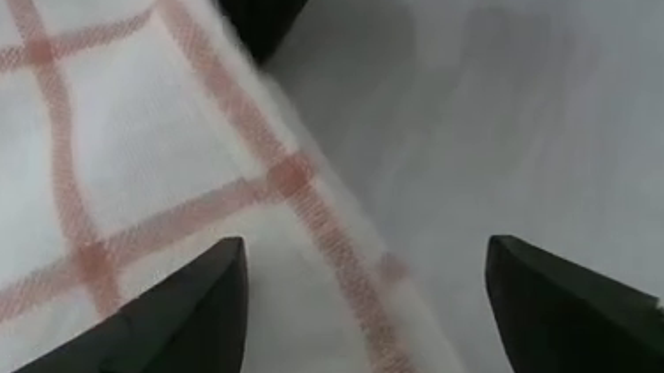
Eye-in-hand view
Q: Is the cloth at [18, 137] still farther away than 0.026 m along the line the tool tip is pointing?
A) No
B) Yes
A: B
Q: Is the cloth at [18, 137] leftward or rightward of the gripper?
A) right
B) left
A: B
